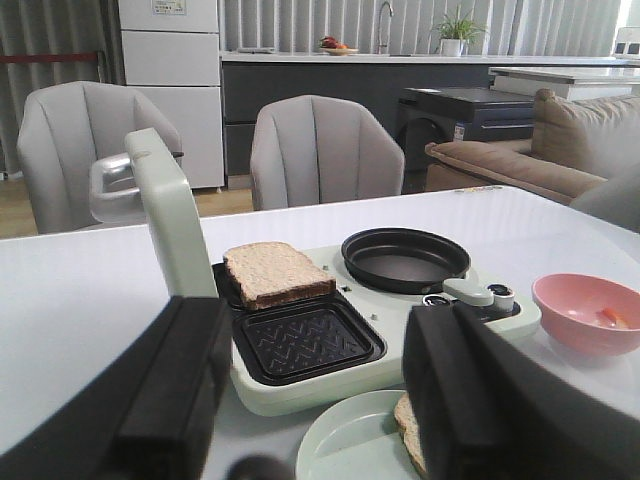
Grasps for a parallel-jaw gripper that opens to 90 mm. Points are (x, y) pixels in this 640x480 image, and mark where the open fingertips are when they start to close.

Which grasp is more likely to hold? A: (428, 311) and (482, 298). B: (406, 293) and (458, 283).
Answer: A

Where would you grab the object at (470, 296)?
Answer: [[433, 300], [497, 319]]

